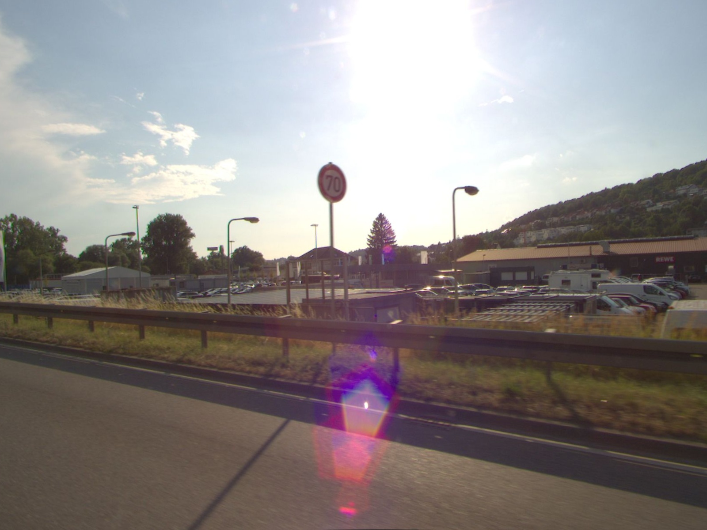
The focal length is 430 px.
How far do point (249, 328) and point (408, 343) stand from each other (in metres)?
2.82

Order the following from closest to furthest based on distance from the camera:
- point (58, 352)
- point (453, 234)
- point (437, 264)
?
point (58, 352)
point (453, 234)
point (437, 264)

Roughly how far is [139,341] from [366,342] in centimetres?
544

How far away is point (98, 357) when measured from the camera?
8319 millimetres

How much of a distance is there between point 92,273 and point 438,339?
81093mm

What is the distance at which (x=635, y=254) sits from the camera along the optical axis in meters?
76.3

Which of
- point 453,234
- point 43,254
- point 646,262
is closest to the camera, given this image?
point 453,234

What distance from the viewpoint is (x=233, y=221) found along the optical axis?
58.0ft

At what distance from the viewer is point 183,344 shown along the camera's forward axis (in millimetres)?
8765

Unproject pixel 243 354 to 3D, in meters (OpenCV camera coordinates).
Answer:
(-1.77, 1.40, 7.10)

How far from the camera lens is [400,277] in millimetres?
59735

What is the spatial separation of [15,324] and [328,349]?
376 inches

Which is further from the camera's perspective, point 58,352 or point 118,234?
point 118,234

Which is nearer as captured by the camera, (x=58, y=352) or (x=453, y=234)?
(x=58, y=352)

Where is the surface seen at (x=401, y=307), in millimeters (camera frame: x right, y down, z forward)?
(1866, 1565, 16635)

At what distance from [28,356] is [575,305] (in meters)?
15.1

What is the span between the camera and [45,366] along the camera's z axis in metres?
7.59

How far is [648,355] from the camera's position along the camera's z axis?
405cm

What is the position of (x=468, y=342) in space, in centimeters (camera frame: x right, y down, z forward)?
(136, 87, 504)

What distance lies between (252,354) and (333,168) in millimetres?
3200

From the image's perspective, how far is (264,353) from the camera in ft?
23.2

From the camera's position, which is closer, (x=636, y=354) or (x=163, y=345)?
(x=636, y=354)

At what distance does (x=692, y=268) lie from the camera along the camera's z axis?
71.3 metres
